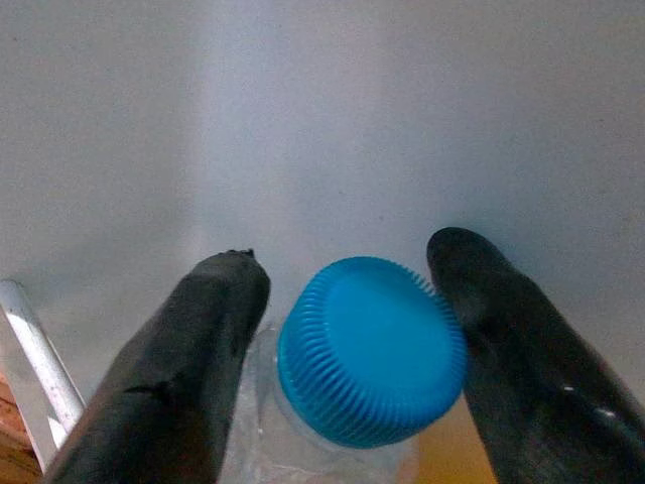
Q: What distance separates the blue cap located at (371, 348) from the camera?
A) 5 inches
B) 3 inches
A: B) 3 inches
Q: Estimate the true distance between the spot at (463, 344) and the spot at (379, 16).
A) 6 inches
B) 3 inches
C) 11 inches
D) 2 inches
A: B) 3 inches
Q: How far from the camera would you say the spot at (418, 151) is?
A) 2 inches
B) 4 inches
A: B) 4 inches
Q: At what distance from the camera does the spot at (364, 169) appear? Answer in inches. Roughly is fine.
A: 4 inches.
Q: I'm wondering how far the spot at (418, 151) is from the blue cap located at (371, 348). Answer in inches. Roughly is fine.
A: 2 inches.
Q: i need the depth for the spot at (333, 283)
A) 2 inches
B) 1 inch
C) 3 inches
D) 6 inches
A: C) 3 inches
